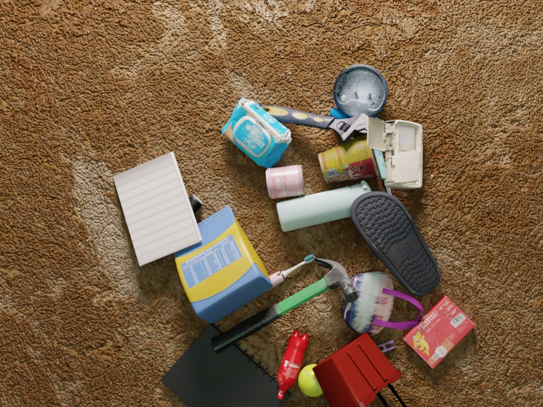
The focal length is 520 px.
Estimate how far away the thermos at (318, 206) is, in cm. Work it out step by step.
Edges: (277, 214), (371, 190)
True span parallel to the image plane ≈ 20.7 cm
Apparent span = √((371 − 277)² + (214 − 190)²) = 97 px
Depth = focal length × true span / apparent span = 520 × 20.7 / 97 = 111.0 cm
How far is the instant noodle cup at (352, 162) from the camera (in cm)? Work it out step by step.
Edges: (321, 169), (373, 154)
True span parallel to the image plane ≈ 11.5 cm
Apparent span = √((373 − 321)² + (169 − 154)²) = 54 px
Depth = focal length × true span / apparent span = 520 × 11.5 / 54 = 110.7 cm
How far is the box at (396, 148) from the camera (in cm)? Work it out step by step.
Edges: (394, 119), (394, 188)
True span parallel to the image plane ≈ 14.0 cm
Apparent span = 188 − 119 = 69 px
Depth = focal length × true span / apparent span = 520 × 14.0 / 69 = 105.5 cm
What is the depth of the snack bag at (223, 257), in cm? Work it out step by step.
Edges: (198, 222), (246, 304)
True span parallel to the image plane ≈ 19.8 cm
Apparent span = √((246 − 198)² + (304 − 222)²) = 95 px
Depth = focal length × true span / apparent span = 520 × 19.8 / 95 = 108.4 cm
